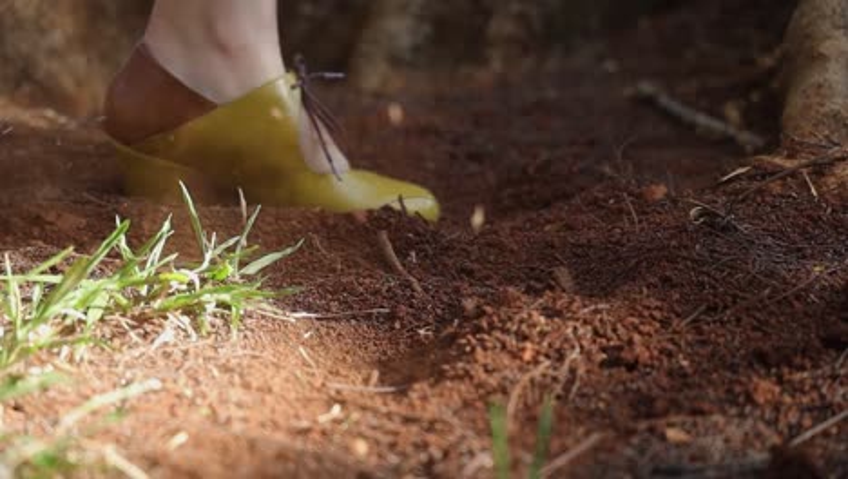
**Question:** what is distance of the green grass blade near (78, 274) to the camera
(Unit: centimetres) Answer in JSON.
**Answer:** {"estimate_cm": 82.5}

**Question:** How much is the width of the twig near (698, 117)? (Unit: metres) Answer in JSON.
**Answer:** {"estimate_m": 0.013}

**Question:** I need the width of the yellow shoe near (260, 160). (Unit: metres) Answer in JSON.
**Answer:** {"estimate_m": 0.087}

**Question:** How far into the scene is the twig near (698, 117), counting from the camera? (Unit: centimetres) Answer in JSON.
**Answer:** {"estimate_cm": 131.9}

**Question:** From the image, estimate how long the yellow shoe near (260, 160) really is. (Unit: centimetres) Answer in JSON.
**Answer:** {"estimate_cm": 23.9}

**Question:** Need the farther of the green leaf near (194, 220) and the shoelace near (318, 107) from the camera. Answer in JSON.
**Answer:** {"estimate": "shoelace"}

